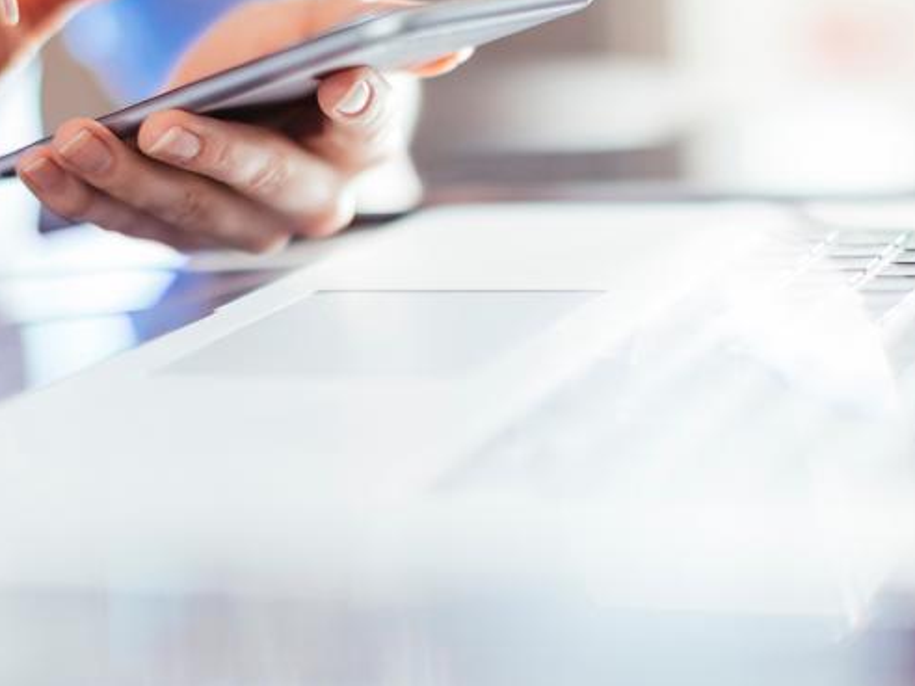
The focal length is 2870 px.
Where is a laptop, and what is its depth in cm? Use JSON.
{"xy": [651, 421], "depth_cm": 51.2}
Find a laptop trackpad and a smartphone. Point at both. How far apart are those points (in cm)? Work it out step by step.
Laptop trackpad: pixel (385, 331), depth: about 61.2 cm
Smartphone: pixel (354, 51), depth: about 64.9 cm
Offset in the image plane: about 6.2 cm
Depth offset = 64.9 - 61.2 = 3.7 cm
Total distance = sqrt(offset in the image plane^2 + depth offset^2) = sqrt(6.2^2 + 3.7^2) = 7.2 cm
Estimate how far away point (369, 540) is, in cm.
47.5
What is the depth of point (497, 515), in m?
0.471
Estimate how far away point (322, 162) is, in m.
0.760
